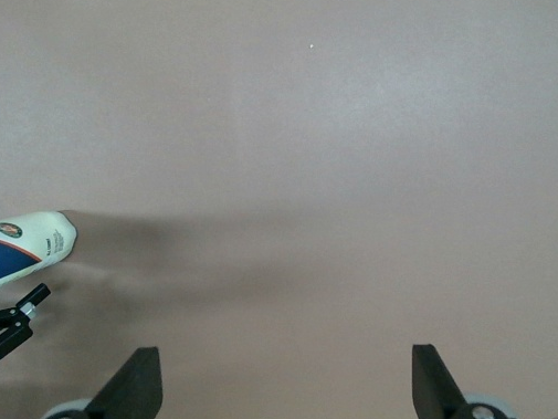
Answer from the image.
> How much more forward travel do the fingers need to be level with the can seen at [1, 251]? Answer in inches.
Around 11.2in to go.
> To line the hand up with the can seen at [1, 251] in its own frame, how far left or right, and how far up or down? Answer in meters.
It's 0.318m left and 0.030m down in the gripper's frame.
